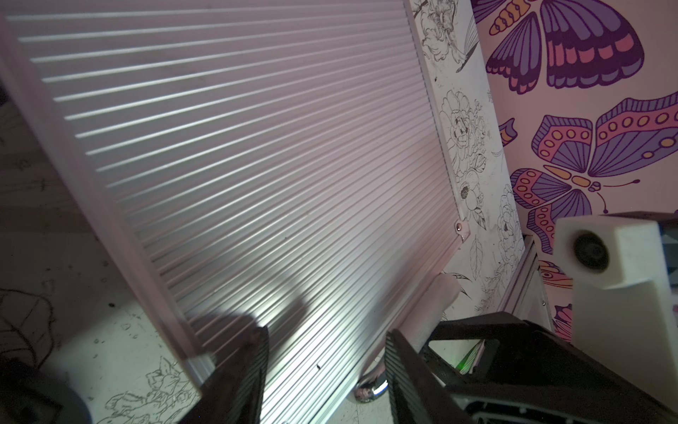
- Under 20 cm from my fingertips to the silvery ribbed case at pixel [256, 166]?
= yes
